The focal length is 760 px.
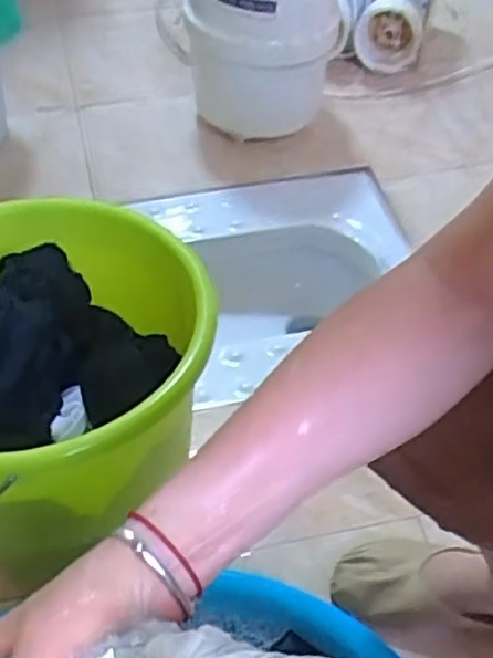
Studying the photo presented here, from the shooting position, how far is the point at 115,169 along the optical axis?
54.57 inches

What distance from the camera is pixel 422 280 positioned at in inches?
15.60

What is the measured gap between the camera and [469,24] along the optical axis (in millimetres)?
1518

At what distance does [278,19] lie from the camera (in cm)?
115.9

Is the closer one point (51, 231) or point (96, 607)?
point (96, 607)

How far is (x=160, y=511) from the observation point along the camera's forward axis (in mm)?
357

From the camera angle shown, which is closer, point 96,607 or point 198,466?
point 96,607

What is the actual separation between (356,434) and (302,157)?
1.060 meters

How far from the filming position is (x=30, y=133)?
4.415 ft

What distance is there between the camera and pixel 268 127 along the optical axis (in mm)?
1308

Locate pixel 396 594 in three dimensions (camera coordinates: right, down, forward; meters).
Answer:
(0.152, 0.270, 0.741)

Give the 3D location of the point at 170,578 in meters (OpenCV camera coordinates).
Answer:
(-0.036, 0.119, 0.348)

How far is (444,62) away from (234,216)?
541 millimetres

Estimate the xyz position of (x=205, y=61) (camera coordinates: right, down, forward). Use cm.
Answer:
(-5.9, -37.1, 115.7)

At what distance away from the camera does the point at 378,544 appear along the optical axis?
2.647 feet

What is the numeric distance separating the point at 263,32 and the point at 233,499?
0.938m

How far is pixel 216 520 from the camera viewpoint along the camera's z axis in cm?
36.3

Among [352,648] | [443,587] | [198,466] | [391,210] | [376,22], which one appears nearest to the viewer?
[198,466]

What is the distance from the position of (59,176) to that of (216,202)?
0.317m

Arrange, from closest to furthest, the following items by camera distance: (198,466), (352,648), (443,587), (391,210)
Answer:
(198,466) → (352,648) → (443,587) → (391,210)

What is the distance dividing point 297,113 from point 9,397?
0.830 metres

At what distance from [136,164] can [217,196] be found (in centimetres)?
23.4

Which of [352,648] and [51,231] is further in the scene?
[51,231]
